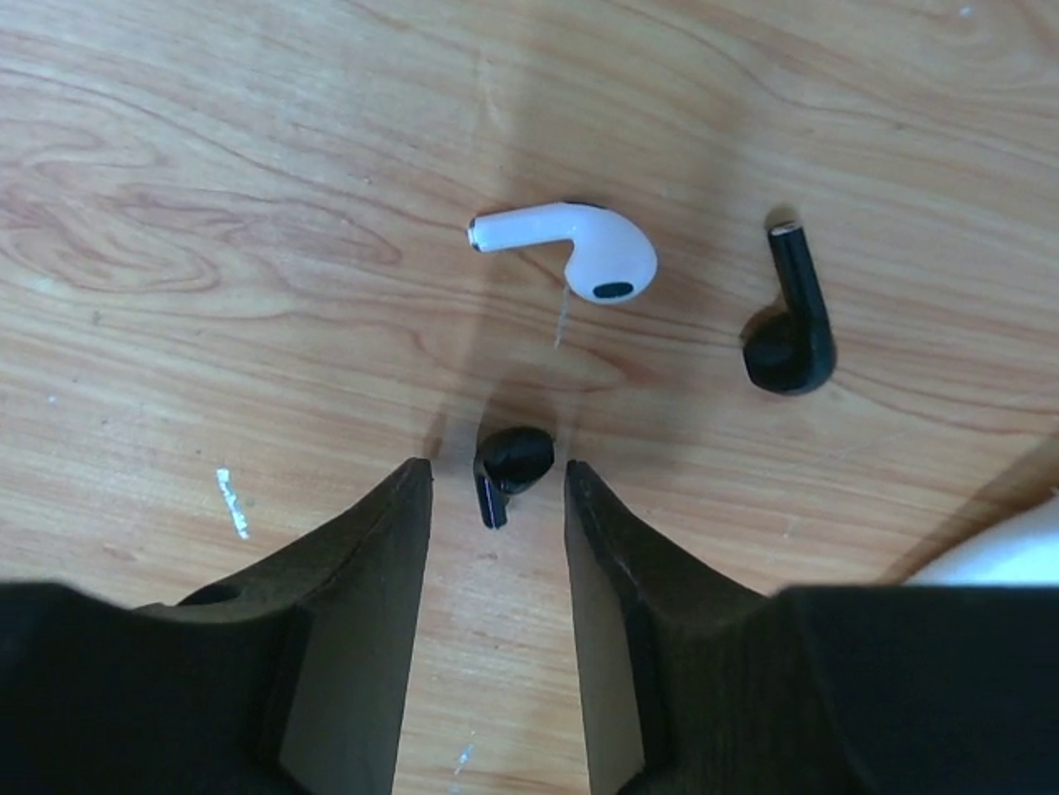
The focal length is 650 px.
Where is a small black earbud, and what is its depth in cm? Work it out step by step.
Pixel: (510, 466)
Endpoints: (479, 447), (527, 488)
Span in the image = √((527 − 479)² + (488 − 447)²) = 63 px
Physical span ≈ 1.4 cm
Depth = focal length × physical span ÷ span in the image = 650 × 1.4 ÷ 63 = 14.4 cm
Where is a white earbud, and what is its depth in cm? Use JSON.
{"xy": [579, 249], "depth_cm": 11.1}
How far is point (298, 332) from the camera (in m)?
0.134
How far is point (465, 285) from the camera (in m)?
0.125
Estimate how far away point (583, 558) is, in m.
0.106
